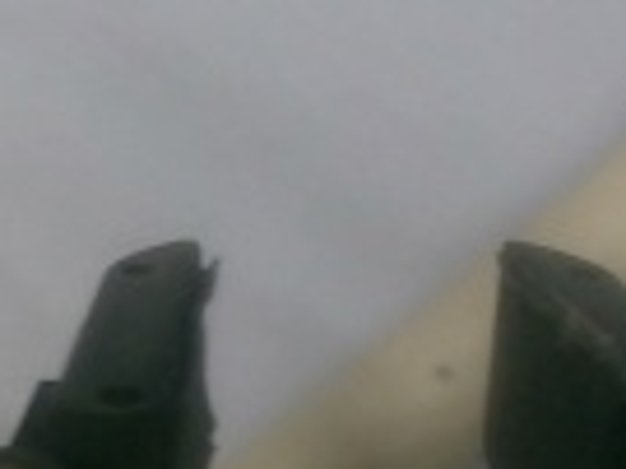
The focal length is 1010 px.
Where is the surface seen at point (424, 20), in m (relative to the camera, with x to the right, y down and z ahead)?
(0.020, -0.038, 0.187)

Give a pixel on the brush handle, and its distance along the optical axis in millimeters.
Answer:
[405,420], 142 millimeters

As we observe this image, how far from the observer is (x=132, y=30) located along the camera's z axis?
0.603 feet

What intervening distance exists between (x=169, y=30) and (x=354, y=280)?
0.059m

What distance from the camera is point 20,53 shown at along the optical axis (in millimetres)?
180

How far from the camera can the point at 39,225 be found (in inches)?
6.50

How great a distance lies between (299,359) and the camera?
0.512ft

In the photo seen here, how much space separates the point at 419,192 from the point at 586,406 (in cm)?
9.1

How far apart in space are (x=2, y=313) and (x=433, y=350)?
0.222ft

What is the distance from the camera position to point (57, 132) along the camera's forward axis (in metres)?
0.173

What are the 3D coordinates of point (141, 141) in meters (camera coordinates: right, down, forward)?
(-0.030, -0.016, 0.173)

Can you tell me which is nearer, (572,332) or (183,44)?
(572,332)

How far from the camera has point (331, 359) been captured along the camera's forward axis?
6.16 inches

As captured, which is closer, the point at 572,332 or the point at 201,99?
the point at 572,332

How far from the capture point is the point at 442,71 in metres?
0.182

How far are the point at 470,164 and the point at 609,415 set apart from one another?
0.098 m

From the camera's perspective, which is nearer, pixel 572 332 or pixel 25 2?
pixel 572 332

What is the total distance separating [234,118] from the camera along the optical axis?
17.6cm
